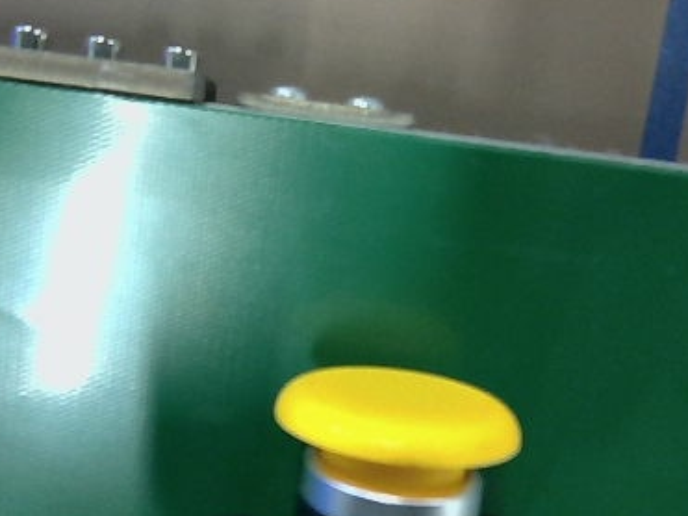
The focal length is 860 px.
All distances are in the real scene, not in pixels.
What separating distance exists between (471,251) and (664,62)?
0.334 feet

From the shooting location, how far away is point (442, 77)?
0.743 feet

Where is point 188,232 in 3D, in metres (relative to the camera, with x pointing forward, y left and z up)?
(0.160, 0.029, 0.005)

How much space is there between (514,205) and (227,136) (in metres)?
0.06

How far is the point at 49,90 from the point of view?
0.506 feet

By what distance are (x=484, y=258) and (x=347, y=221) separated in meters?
0.03

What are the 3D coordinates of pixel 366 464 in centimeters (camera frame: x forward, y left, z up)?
(14.2, -0.4, -3.4)

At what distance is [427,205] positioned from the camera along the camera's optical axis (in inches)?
6.34

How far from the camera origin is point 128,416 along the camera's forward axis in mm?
164

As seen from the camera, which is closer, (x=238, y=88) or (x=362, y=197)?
(x=362, y=197)

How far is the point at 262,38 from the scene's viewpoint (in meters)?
0.22

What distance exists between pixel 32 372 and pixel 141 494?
0.105 feet

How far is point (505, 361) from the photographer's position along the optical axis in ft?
0.55

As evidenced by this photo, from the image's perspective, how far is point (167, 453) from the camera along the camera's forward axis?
0.543 ft

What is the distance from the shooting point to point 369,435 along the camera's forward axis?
139 mm

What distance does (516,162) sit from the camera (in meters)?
0.16

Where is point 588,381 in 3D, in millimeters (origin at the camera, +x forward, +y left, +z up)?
(167, -47, -24)

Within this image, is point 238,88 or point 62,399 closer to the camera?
point 62,399

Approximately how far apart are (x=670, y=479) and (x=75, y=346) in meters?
0.12

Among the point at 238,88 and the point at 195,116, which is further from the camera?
the point at 238,88

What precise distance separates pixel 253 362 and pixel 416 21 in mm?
108
